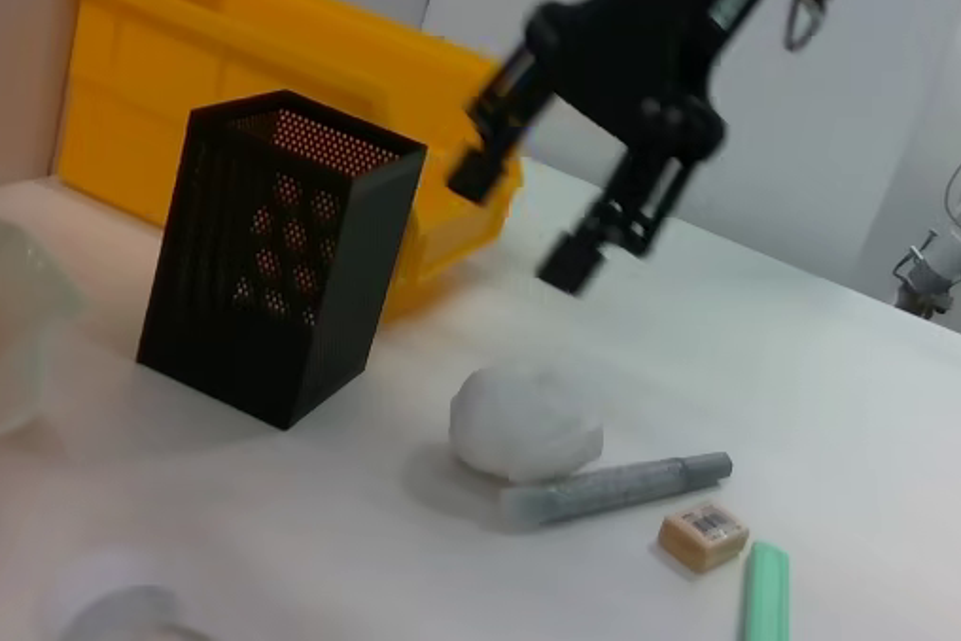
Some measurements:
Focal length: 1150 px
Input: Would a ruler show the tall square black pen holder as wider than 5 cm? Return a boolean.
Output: true
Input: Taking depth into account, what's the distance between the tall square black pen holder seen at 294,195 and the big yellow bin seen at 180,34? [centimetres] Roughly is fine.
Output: 17
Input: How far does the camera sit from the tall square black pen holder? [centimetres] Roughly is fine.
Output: 44
